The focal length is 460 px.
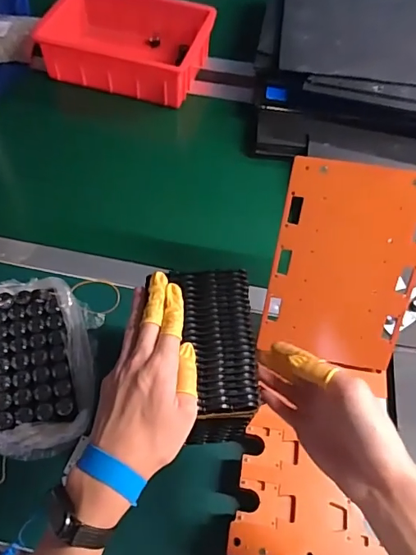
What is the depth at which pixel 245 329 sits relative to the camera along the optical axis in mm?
429

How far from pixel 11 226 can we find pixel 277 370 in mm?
998

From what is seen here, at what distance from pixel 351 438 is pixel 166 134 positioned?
725 millimetres

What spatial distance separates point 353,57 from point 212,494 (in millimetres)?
718

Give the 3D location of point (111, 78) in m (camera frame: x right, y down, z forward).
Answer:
(-0.176, -0.356, 0.840)

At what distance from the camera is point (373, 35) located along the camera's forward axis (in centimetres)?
83.4

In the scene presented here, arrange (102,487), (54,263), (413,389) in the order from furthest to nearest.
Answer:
(54,263)
(413,389)
(102,487)

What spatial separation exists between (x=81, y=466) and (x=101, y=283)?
0.359 metres

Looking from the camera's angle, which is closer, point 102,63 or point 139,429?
point 139,429

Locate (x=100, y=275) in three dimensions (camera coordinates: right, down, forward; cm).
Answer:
(-15.9, -0.2, 66.8)

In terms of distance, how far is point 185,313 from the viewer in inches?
16.79

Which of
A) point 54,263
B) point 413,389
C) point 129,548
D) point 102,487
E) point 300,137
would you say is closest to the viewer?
point 102,487

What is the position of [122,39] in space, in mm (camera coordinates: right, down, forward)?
(-173, -474, 940)

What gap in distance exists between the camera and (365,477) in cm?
33.8

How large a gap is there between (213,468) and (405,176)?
1.255 feet

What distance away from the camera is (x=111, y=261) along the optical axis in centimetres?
67.3

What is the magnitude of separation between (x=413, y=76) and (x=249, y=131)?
284 millimetres

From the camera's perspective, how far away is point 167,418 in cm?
35.1

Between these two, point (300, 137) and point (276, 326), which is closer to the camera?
point (276, 326)

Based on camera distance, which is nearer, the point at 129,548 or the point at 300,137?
the point at 129,548

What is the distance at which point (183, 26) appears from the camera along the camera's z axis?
0.897 meters

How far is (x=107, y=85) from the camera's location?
85.3 cm

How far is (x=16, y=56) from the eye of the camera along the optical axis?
2.823 ft
